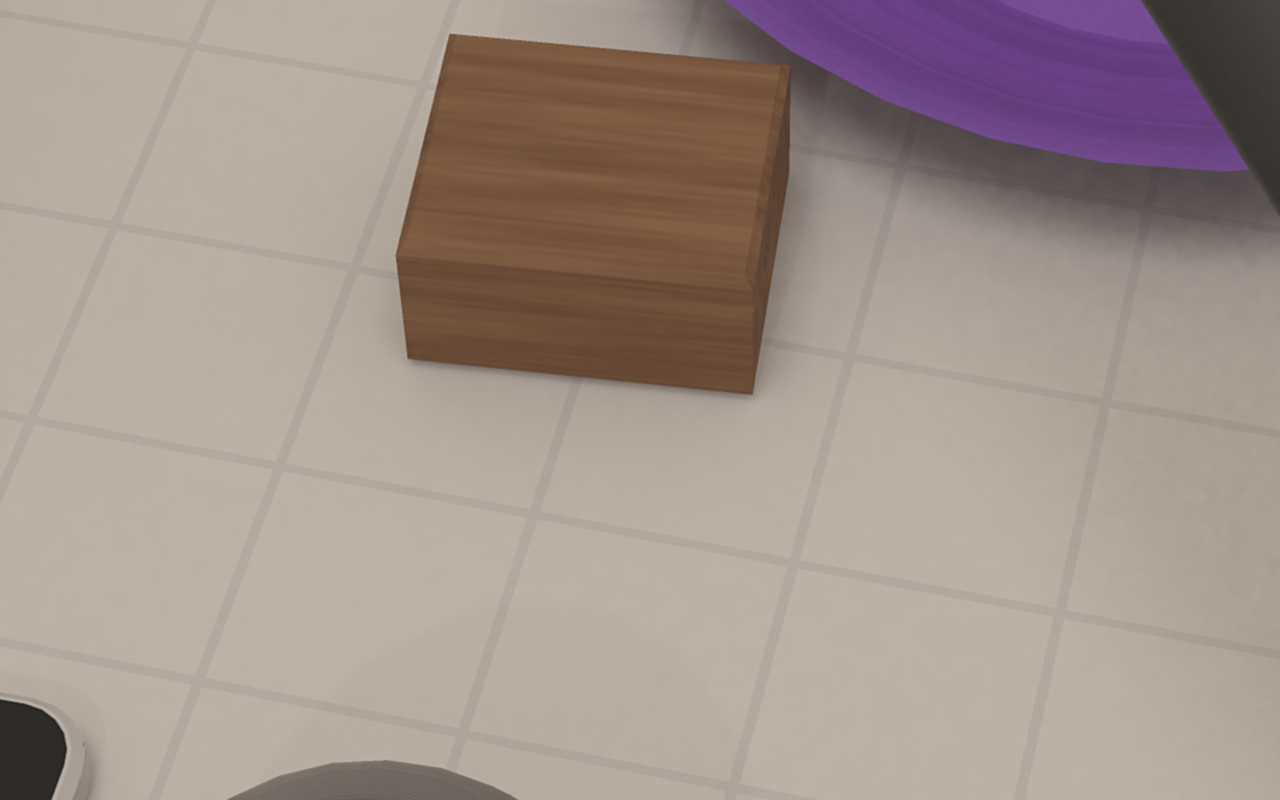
Pixel [263, 589] is at a depth of 51.1 cm.
Judging by eye, the block @ [596, 213] is 51.6 cm from the camera.
The block @ [596, 213] and pixel [327, 112] sit about 6.4 cm from each other.
In this image, the depth of pixel [748, 261] is roughly 51.1 cm.
